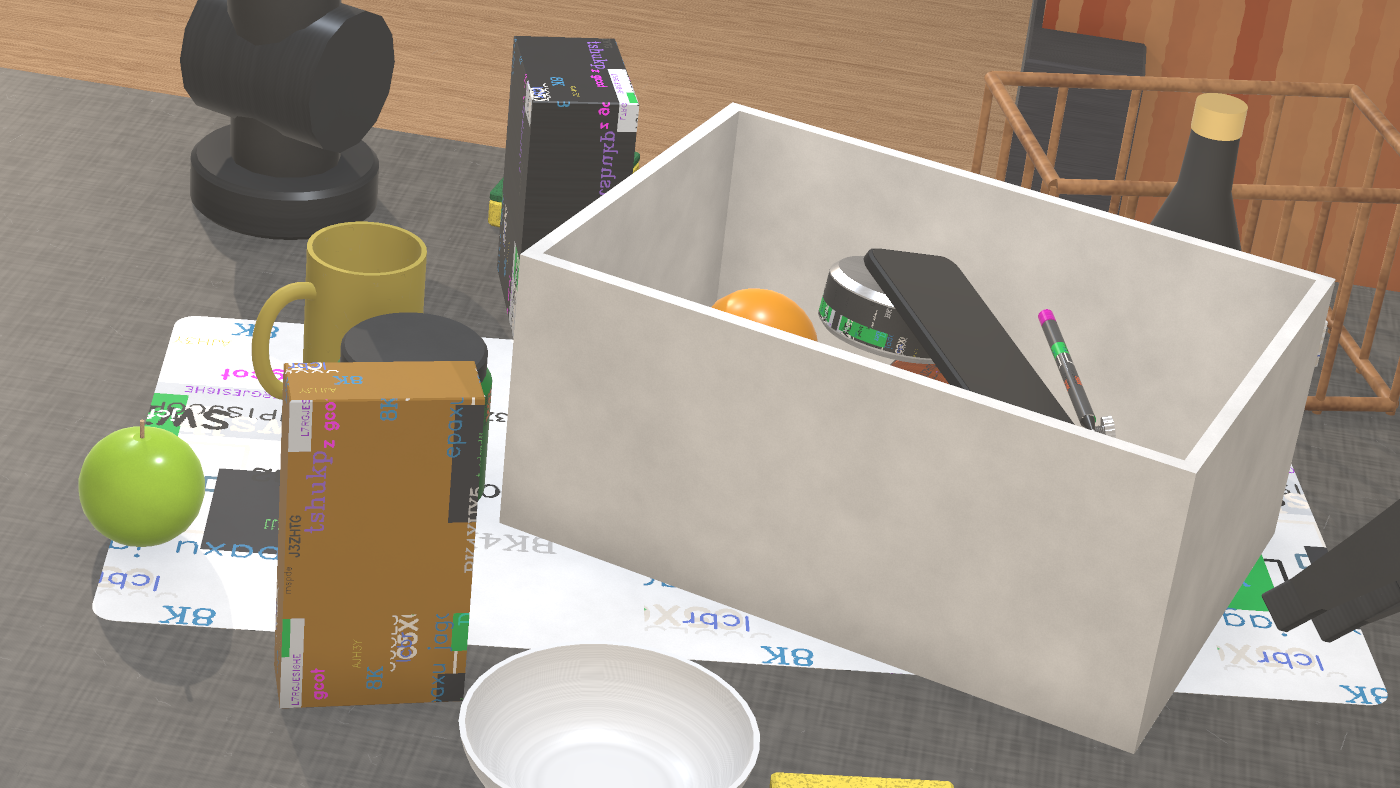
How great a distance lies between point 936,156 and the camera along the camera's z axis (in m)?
3.743

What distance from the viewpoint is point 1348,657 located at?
1521 millimetres

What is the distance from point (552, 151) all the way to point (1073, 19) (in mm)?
1816

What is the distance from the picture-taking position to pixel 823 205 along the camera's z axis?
1668mm

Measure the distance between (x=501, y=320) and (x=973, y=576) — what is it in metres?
0.458

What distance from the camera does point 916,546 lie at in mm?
1430

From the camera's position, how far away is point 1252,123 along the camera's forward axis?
340.6 cm

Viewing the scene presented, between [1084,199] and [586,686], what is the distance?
2085 mm

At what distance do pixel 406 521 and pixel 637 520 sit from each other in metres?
0.199

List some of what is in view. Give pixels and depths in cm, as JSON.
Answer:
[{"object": "box", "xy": [376, 531], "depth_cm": 133.9}]

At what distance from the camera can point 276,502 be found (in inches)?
60.93

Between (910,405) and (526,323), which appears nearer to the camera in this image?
(910,405)

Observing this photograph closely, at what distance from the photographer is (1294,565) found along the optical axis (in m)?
1.600

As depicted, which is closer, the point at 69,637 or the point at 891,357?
the point at 69,637

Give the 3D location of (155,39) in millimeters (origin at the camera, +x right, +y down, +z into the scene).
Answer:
(-757, -493, 3821)

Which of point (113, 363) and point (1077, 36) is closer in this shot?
point (113, 363)

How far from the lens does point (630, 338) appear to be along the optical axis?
1459 mm

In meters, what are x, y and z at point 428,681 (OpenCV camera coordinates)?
(-0.137, 0.145, 1.390)
